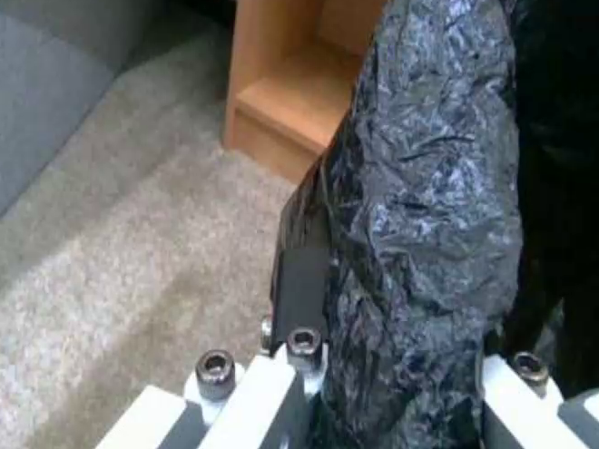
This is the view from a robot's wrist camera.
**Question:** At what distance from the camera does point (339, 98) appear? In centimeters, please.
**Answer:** 69.6cm or so.

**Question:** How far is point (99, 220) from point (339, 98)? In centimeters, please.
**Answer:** Around 37.7cm.

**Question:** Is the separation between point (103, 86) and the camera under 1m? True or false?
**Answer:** true

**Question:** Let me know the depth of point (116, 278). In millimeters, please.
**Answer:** The camera is 458mm from point (116, 278).

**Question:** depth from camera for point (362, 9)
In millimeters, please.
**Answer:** It's about 799mm away.

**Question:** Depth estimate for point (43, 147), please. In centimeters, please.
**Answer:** Roughly 51.9cm from the viewpoint.

